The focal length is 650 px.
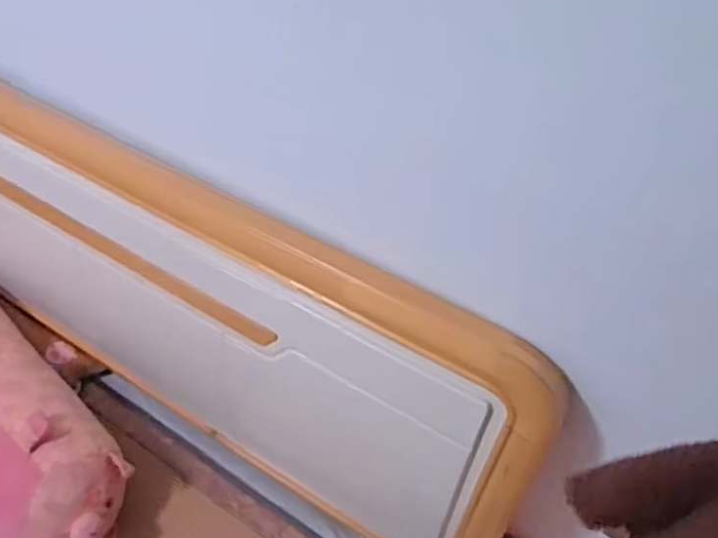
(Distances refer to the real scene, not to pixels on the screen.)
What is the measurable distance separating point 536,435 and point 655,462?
332mm

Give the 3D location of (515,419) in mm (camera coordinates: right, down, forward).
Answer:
(165, 161, 671)

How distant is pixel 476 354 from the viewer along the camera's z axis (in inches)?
26.50

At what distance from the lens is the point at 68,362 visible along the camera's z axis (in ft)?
4.194

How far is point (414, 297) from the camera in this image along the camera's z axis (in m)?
0.734

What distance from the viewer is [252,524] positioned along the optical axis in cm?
109.2

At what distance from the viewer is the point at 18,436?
99.2 cm

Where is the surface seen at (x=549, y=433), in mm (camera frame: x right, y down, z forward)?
(200, 175, 666)

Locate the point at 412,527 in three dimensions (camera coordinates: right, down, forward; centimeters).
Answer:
(9.1, 44.3, 106.8)

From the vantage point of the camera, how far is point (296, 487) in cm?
112.3

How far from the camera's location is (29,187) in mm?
1098

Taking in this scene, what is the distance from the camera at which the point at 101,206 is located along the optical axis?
110.4 centimetres

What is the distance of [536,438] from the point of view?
671mm
